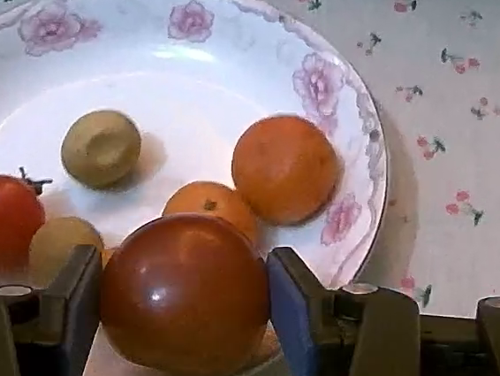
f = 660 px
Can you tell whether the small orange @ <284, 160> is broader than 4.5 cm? No.
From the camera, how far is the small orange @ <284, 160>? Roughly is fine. Roughly 21 cm.
